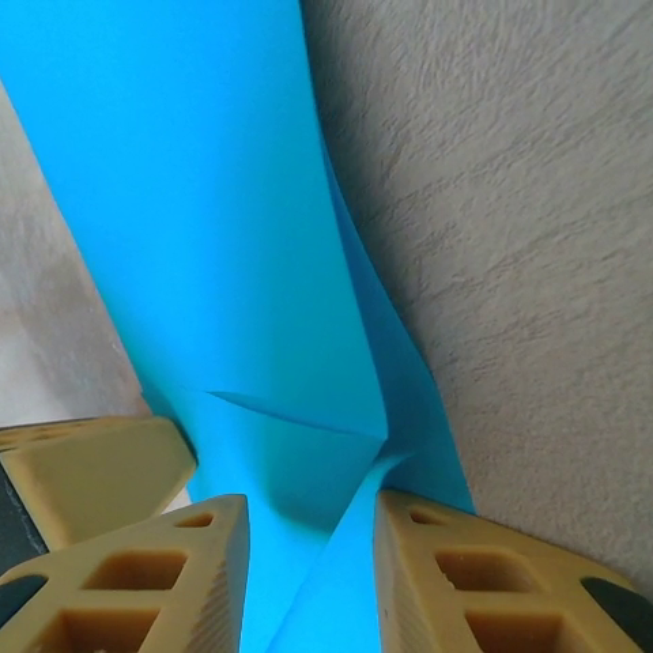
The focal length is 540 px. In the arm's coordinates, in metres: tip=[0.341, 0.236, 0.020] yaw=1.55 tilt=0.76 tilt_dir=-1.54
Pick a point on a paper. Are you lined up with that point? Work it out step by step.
Paper: at (233, 272)
Where the gripper would land, going straight down: (338, 495)
Gap right in the image ≈ -0.025 m
Gap up in the image ≈ 0.037 m
Image right, in the arm's axes = (cos(yaw), sin(yaw)) = (cos(1.55), sin(1.55)) = (0.021, 1.000)
Image up, in the arm's axes = (-sin(yaw), cos(yaw)) = (-1.000, 0.021)
Move = gap right × image right + gap up × image up = -0.025 × (0.021, 1.000) + 0.037 × (-1.000, 0.021) = (-0.038, -0.024) m
Goal = tip + move = (0.341, 0.236) + (-0.038, -0.024) = (0.303, 0.212) m
Distance to move = √((-0.038)² + (-0.024)²) = 0.045 m
Lined up (within 0.02 m)? 0.045 ≥ 0.02, so no
